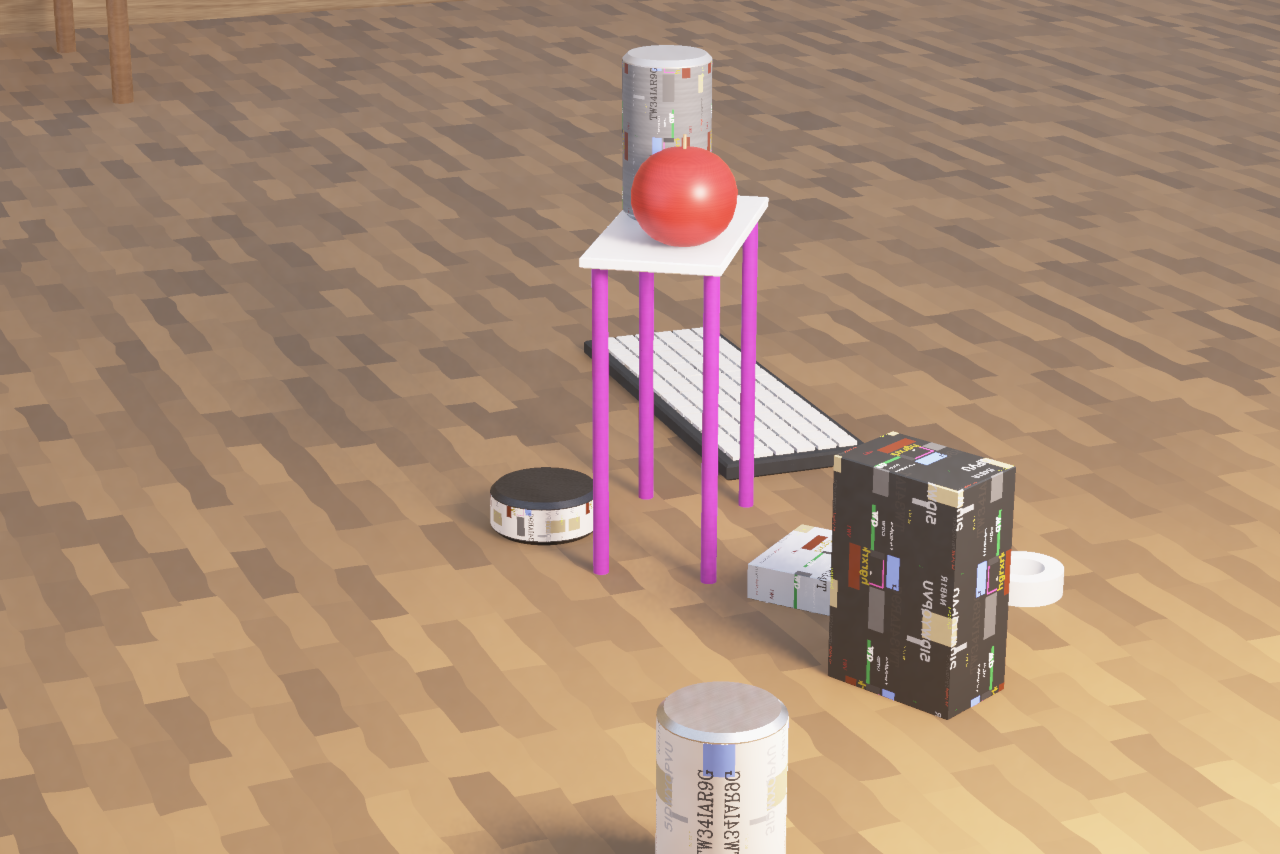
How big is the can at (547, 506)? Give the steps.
Actual size: about 7.8 cm
Edges: (490, 506), (592, 506)
Size in the image = 592 - 490 = 102 px
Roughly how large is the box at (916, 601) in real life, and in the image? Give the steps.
Actual size: about 17.5 cm
Edges: (911, 706), (926, 441)
Size in the image = sqrt((926 - 911)^2 + (706 - 441)^2) = 265 px
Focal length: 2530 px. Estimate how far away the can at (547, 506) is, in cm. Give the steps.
Depth = focal length * actual size / size in the image = 2530 * 7.8 / 102 = 193.5 cm
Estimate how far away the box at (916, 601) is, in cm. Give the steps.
Depth = focal length * actual size / size in the image = 2530 * 17.5 / 265 = 167.1 cm
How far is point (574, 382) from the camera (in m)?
2.298
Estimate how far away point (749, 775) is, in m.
1.392
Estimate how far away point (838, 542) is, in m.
1.673
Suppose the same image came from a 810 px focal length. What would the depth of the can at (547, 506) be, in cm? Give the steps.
Depth = focal length * actual size / size in the image = 810 * 7.8 / 102 = 61.9 cm
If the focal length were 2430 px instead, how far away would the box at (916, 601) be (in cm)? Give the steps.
Depth = focal length * actual size / size in the image = 2430 * 17.5 / 265 = 160.5 cm
